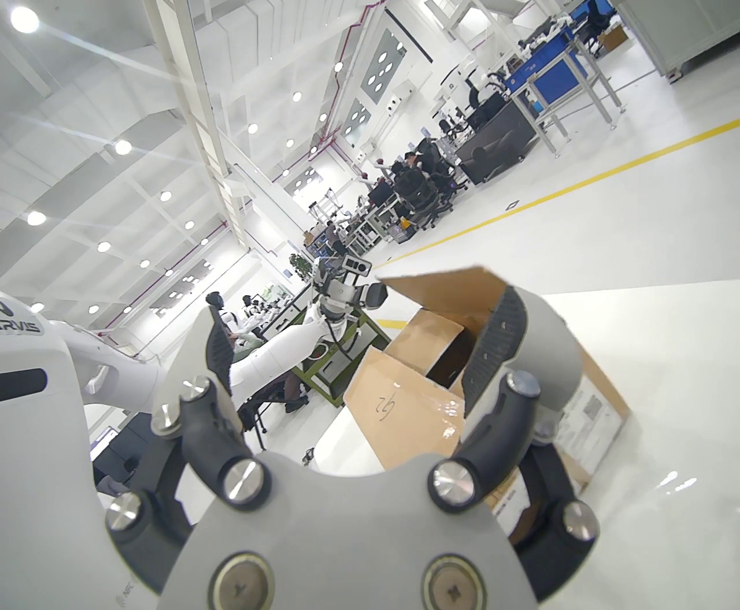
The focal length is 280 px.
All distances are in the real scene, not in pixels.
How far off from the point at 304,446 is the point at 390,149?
19.578 feet

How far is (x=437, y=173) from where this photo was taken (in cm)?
426.7

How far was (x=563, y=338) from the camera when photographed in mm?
73

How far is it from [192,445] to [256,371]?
59.1 cm

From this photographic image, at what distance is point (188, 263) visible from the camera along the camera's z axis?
6.404 metres

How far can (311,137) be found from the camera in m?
6.262

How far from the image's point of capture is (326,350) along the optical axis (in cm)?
197.8

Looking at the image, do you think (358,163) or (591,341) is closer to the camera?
(591,341)

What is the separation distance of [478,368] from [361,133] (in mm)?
7087

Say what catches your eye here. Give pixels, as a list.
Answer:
- box [398, 404]

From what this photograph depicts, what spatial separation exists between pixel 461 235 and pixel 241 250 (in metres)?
5.288

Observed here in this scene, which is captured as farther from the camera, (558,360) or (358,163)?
(358,163)

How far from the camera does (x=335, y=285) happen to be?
0.552m

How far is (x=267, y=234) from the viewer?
21.030 feet

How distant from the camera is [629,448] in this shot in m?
0.274

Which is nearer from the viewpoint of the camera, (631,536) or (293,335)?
(631,536)

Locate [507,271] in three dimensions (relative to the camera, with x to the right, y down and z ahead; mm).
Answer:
(1062, -141, 1957)

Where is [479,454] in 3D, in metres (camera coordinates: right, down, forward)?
(0.027, 0.037, 0.061)
